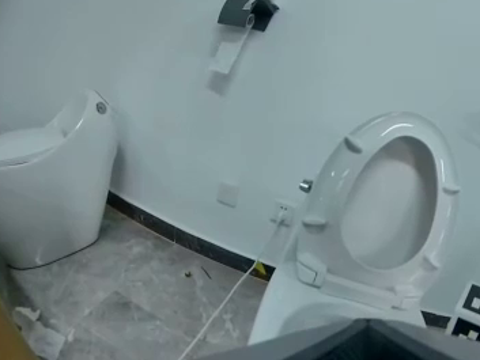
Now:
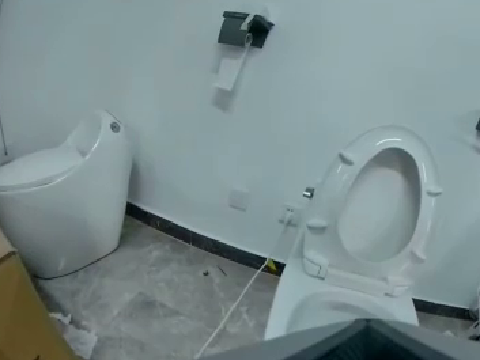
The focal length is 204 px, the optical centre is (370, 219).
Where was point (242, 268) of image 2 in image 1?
[228, 270]
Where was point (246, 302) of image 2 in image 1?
[230, 309]
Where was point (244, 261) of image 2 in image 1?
[230, 263]
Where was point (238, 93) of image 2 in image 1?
[236, 77]
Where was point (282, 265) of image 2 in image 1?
[271, 269]
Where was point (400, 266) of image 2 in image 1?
[410, 275]
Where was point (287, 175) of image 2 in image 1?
[282, 170]
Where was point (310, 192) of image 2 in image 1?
[308, 184]
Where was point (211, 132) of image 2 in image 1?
[202, 119]
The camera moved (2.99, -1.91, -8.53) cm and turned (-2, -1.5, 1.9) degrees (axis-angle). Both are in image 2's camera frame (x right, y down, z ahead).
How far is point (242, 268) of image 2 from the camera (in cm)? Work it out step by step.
Same point in image 1: (228, 270)
Lens distortion: too large to triangulate
Depth ≈ 92.9 cm
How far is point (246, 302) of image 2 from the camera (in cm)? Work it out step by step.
Same point in image 1: (230, 309)
Lens distortion: too large to triangulate
Depth ≈ 77.5 cm
